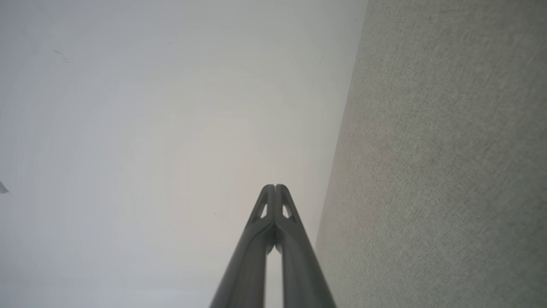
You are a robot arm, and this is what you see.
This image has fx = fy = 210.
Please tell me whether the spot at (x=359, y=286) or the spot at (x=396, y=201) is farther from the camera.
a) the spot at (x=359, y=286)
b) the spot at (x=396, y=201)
a
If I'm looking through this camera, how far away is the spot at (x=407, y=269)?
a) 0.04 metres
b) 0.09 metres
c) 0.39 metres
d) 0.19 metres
d
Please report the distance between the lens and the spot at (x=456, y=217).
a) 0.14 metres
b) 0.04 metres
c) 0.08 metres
a
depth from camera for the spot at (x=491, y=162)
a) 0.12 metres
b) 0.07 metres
a
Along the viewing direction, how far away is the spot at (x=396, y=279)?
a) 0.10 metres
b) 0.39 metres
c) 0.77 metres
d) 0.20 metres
d
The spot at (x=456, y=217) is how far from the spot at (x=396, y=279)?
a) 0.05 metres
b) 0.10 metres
b
